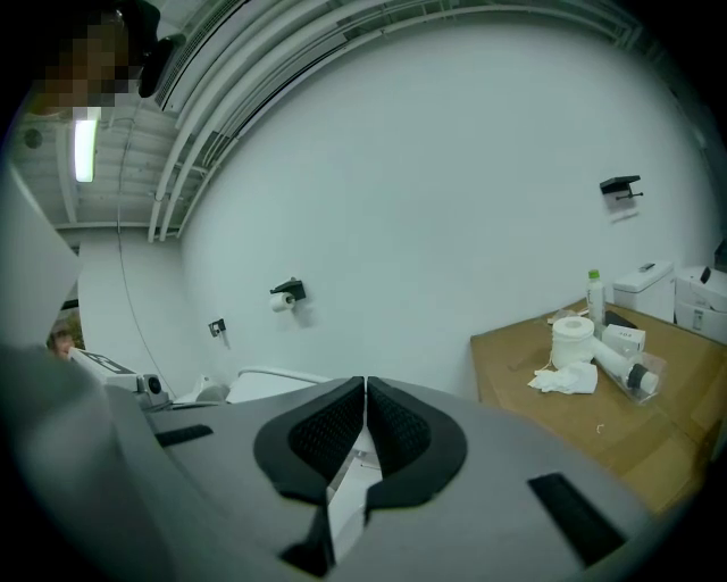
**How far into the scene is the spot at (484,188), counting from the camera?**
About 51.6 cm.

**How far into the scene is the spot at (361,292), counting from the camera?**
About 76.0 cm.

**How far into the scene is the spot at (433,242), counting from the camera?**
About 62.1 cm.

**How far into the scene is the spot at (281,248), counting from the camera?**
About 91.1 cm.

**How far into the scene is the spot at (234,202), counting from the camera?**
About 106.8 cm.

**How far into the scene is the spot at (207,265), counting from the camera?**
About 135.4 cm.

